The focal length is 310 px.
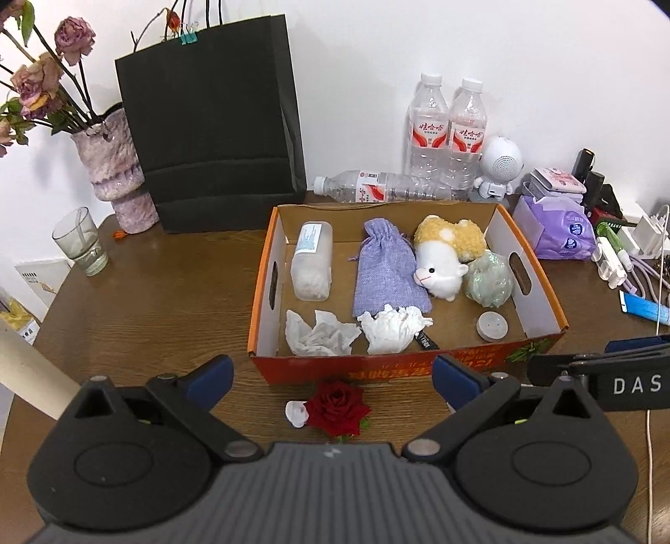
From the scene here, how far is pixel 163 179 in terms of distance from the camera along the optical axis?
430 millimetres

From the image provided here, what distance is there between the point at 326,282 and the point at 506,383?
0.973 ft

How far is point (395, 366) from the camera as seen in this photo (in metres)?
0.284

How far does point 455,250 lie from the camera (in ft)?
1.264

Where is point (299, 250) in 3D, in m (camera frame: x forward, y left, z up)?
(0.361, 0.040, 0.035)

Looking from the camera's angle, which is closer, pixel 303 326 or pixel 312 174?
pixel 303 326

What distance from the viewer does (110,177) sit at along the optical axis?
40.7cm

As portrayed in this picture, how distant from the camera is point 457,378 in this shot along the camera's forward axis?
112 millimetres

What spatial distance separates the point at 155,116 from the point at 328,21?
28.9 cm

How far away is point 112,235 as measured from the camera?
20.12 inches

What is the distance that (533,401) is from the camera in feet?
0.251

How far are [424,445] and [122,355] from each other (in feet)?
1.393

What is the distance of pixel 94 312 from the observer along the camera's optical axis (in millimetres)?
395

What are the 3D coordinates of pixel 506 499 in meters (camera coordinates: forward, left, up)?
(0.039, -0.031, -0.039)

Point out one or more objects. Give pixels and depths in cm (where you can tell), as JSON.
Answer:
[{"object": "black paper bag", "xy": [210, 138], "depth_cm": 38.5}, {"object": "orange cardboard box", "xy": [260, 310], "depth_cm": 30.6}, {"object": "purple pouch", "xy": [387, 268], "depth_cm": 36.8}, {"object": "glass", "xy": [82, 243]}]

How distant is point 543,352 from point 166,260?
21.79 inches

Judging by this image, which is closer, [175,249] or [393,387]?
[393,387]

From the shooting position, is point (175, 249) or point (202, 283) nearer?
point (202, 283)
